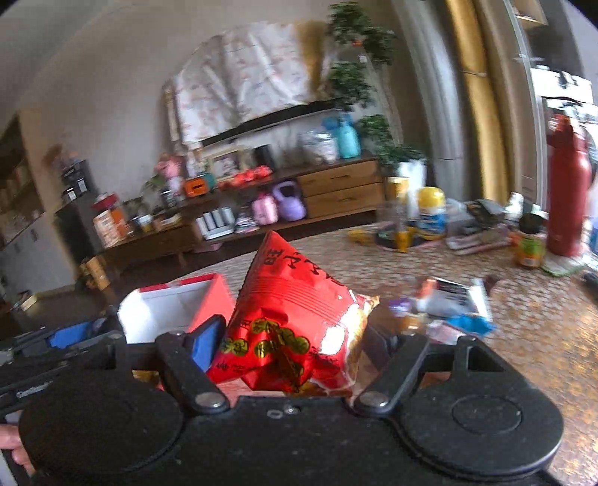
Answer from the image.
1. What's the depth of the puffed red snack bag near column 295, row 310 in this frame? In millimetres, please.
about 110 mm
2. Depth to the box near column 176, row 307, please. In millimetres, please.
about 498 mm
3. camera-to-surface at column 134, row 203 minus camera-to-small jar near column 531, row 243? In millimetres, please.
about 1835 mm
4. Has the surface at column 327, row 305 got more than 48 mm of space between it and the camera?
yes
